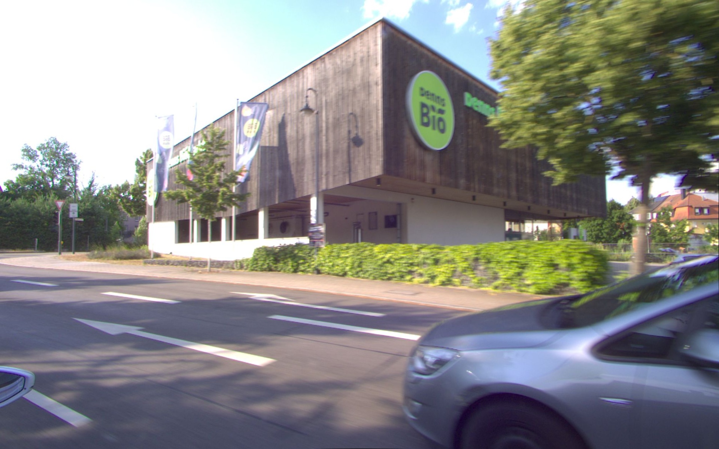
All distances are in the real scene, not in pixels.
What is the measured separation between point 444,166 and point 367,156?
12.8 ft

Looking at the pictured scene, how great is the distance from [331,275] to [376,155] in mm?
4472

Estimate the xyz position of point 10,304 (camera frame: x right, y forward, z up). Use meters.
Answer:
(-7.78, 8.18, -1.55)

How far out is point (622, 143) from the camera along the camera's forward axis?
782cm

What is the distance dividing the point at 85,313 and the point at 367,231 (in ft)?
53.7

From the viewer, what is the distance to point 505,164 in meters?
19.8

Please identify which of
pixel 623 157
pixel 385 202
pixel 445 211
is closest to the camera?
pixel 623 157

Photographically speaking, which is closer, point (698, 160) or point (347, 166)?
point (698, 160)

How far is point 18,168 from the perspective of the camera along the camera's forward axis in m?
63.6

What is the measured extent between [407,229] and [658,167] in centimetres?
1365

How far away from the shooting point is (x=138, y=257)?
76.7 ft

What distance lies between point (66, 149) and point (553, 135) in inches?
3394

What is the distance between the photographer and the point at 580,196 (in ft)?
95.6

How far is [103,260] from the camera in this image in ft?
72.3

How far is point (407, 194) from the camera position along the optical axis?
1999 cm

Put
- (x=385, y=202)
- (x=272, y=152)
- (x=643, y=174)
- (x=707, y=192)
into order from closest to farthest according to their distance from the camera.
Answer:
(x=707, y=192) < (x=643, y=174) < (x=272, y=152) < (x=385, y=202)

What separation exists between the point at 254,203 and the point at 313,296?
1178cm

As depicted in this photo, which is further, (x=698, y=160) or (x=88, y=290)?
(x=88, y=290)

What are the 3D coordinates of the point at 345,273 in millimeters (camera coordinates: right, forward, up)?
(-533, 12992, -1443)

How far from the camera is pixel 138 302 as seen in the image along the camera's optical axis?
8.41 meters

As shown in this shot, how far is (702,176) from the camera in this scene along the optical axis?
6524mm

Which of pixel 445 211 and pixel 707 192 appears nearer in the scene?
pixel 707 192

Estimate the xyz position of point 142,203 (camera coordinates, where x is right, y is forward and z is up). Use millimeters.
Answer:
(-20526, 34736, 2555)
